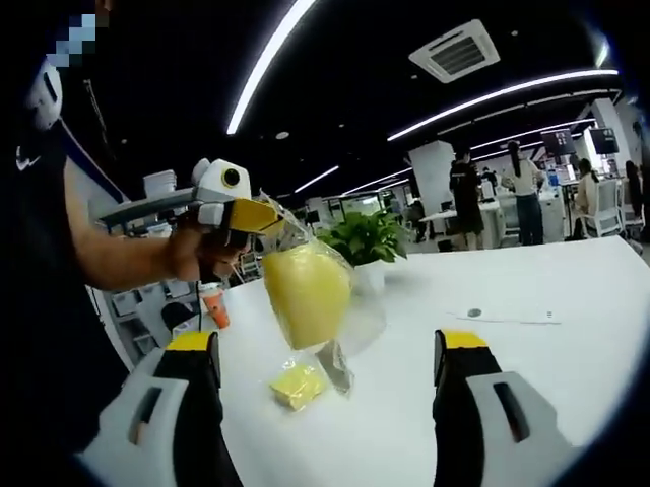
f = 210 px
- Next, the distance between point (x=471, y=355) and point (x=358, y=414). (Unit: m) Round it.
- about 0.31 m
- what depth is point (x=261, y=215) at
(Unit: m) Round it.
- about 0.16 m
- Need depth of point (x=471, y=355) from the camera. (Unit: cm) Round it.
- about 7 cm
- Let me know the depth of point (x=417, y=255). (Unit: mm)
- about 1165 mm
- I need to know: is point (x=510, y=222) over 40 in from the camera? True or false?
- true
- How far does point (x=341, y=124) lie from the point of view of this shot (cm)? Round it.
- about 343 cm
